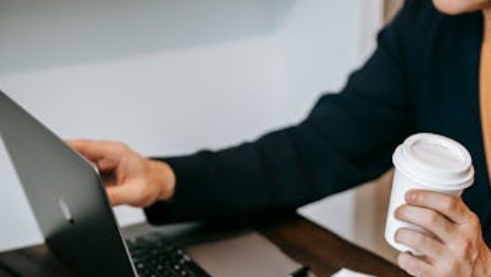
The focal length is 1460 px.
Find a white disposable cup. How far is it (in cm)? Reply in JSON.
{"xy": [426, 174], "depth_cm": 140.8}
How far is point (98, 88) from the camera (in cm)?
215.9
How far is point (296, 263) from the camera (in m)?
1.737
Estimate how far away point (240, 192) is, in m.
1.837
